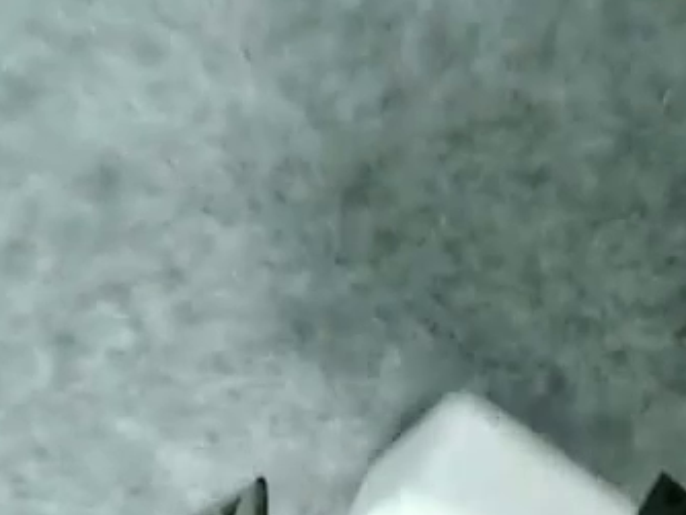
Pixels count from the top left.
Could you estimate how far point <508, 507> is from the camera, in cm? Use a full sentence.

The range from the camera to point <508, 507> is 13.3 centimetres.

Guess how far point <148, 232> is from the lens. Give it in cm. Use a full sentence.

The range from the camera to point <148, 232> is 14.8 centimetres.

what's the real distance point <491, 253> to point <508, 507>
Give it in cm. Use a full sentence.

Taking depth into account, point <491, 253> and point <508, 507> are 4.1 centimetres apart.

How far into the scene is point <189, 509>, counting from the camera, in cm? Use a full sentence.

From the lens, point <189, 509> is about 15.4 centimetres away.

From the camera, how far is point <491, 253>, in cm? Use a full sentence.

From where the picture was taken, point <491, 253> is about 14.9 centimetres away.

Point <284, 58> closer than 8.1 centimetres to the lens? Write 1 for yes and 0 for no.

0

